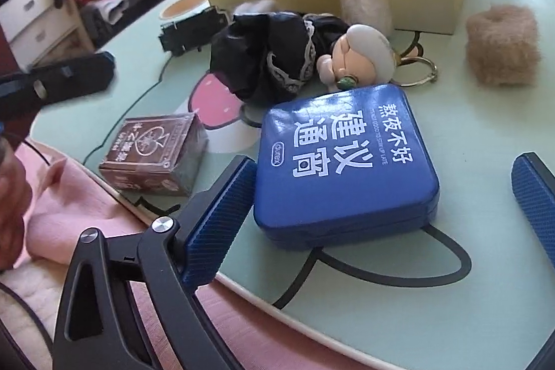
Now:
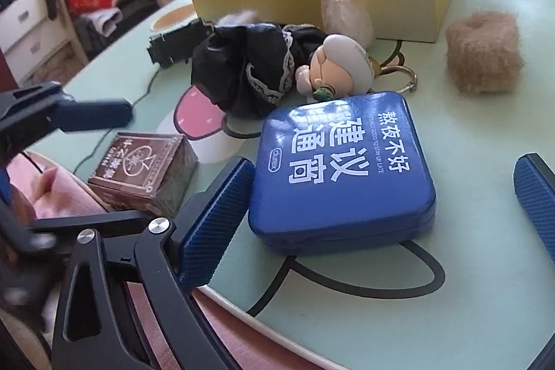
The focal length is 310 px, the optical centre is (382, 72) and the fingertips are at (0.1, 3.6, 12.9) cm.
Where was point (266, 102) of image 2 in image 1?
[286, 92]
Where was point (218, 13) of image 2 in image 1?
[232, 1]
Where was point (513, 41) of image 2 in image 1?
[533, 35]
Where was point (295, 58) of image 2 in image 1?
[316, 47]
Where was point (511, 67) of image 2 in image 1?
[530, 60]
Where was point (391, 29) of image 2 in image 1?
[409, 20]
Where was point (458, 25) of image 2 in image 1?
[478, 18]
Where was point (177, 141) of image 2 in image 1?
[189, 119]
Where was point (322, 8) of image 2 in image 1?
out of view
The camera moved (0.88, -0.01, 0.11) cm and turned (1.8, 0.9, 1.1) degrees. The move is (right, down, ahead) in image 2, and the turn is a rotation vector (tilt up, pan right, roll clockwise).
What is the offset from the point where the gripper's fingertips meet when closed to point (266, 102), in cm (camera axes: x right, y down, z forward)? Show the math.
Match in image 1: (286, 92)
Lens distortion: too large to triangulate
Depth by eye ≈ 16.3 cm
Right of the camera ≈ -6.4 cm
Down from the camera ≈ 1.7 cm
From the fingertips = (right, down, depth) - fingertips = (-6.4, 1.7, 16.3) - (0.1, 3.6, 12.9) = (-6.5, -1.9, 3.4) cm
Would closing now pinch that exact spot? no
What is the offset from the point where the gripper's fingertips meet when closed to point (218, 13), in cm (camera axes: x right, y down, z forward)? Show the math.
Match in image 1: (232, 1)
Lens distortion: too large to triangulate
Depth by eye ≈ 26.3 cm
Right of the camera ≈ -15.7 cm
Down from the camera ≈ -5.6 cm
From the fingertips = (right, down, depth) - fingertips = (-15.7, -5.6, 26.3) - (0.1, 3.6, 12.9) = (-15.8, -9.2, 13.4) cm
Would closing now pinch that exact spot? no
